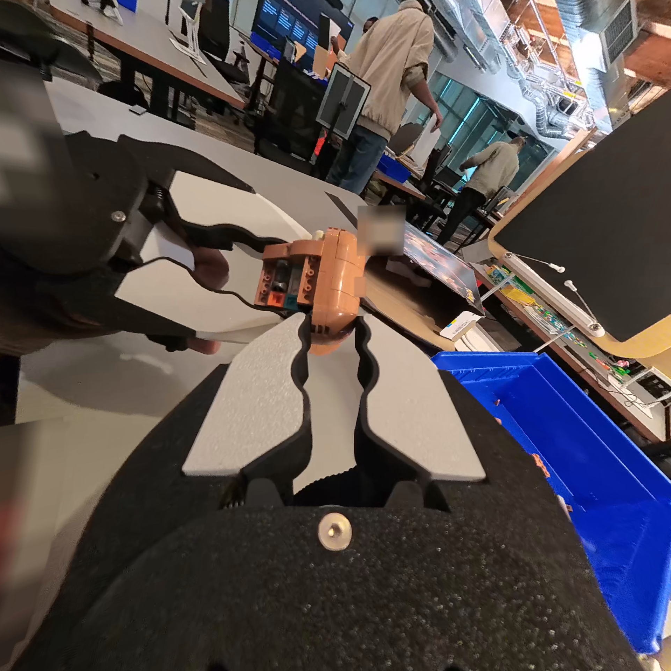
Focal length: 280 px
Query: which is nearer, the model seen at (326, 279) or the point at (447, 529)
Result: the point at (447, 529)
Query: Please give distance of the point at (165, 151) from the model seen at (326, 279).
Result: 10.9 cm
Query: Looking at this photo, is the point at (654, 394) farther from the camera than the black panel seen at (599, 235)?
Result: yes
Query: what is distance of the blue bin seen at (545, 417) to the camera
Result: 42.4 cm
Query: Compared with the point at (613, 57), is the point at (638, 109) closer to the camera?
Result: no
